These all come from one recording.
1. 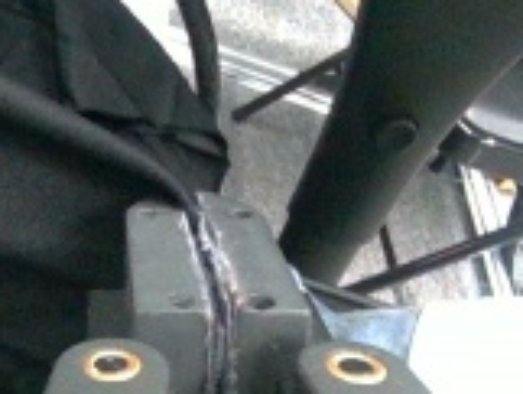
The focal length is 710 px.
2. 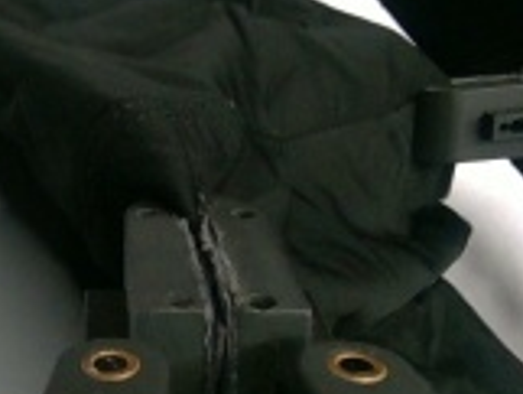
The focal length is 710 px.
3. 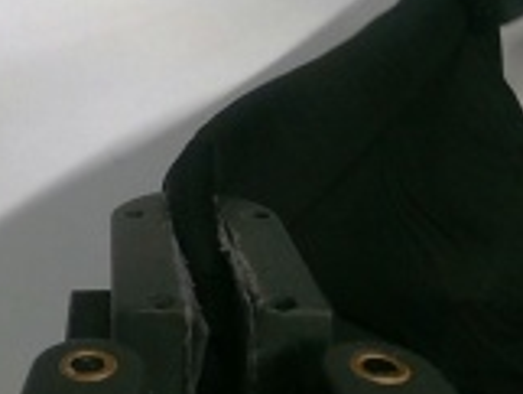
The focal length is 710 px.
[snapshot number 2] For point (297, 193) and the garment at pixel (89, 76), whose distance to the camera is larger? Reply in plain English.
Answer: Point (297, 193) sits farther back.
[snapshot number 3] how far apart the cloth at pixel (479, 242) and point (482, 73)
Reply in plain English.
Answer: approx 6.4cm
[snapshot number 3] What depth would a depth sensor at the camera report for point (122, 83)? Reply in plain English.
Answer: Close to 20.0cm.
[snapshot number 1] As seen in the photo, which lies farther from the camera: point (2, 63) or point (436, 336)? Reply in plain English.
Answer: Point (436, 336), by depth.
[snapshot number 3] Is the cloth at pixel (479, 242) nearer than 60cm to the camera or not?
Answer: Yes.
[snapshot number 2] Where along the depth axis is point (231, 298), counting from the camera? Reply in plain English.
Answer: 8.3cm or so.
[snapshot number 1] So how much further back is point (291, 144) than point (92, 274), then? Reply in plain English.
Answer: Roughly 113.5cm farther from the camera.
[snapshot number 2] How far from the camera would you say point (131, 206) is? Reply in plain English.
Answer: It's about 12.0cm away.
